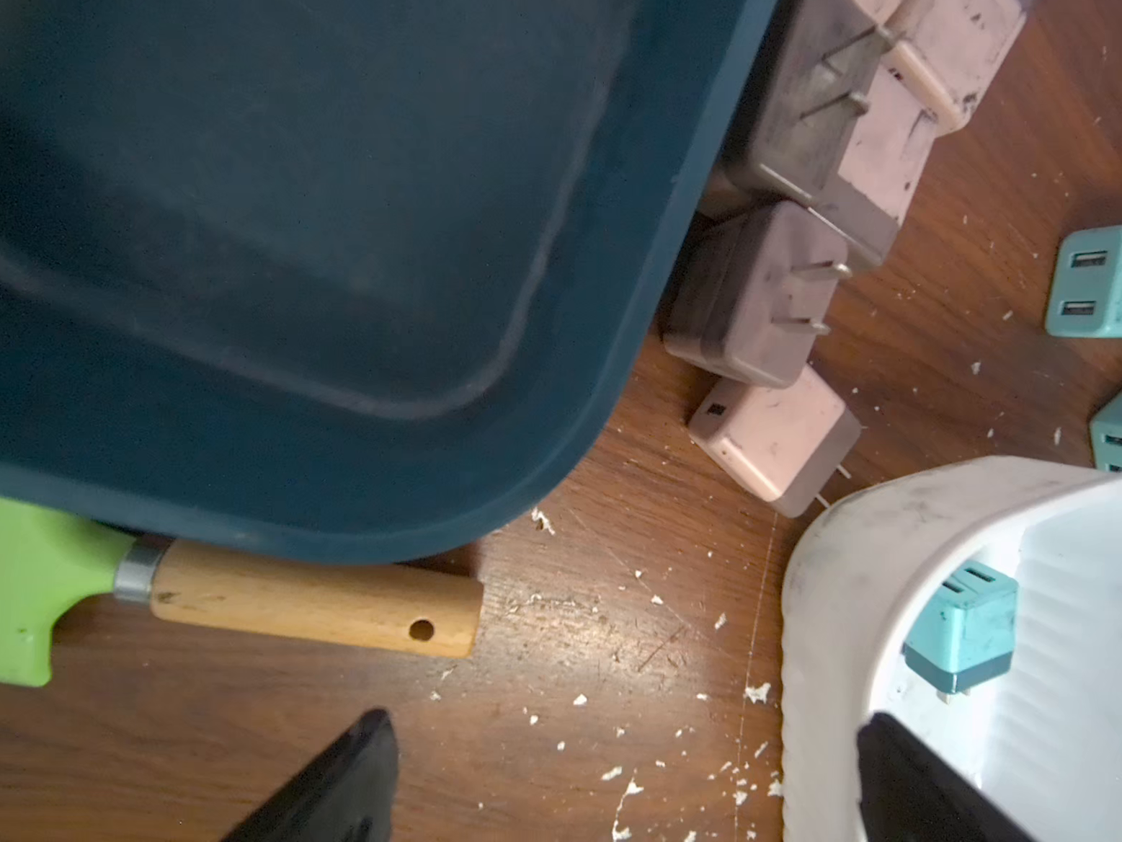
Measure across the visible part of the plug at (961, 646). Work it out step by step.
Physical span ≈ 5.7 cm
Opposite edges: (935, 687), (1007, 575)
Span in the image = √((1007 - 935)² + (687 - 575)²) = 133 px
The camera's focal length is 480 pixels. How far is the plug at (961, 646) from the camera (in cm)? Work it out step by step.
Depth = focal length · physical span / span in the image = 480 · 5.7 / 133 = 20.6 cm
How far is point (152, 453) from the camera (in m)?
0.09
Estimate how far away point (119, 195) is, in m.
0.11
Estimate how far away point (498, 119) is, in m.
0.13
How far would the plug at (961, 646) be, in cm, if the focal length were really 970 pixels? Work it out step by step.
Depth = focal length · physical span / span in the image = 970 · 5.7 / 133 = 41.6 cm
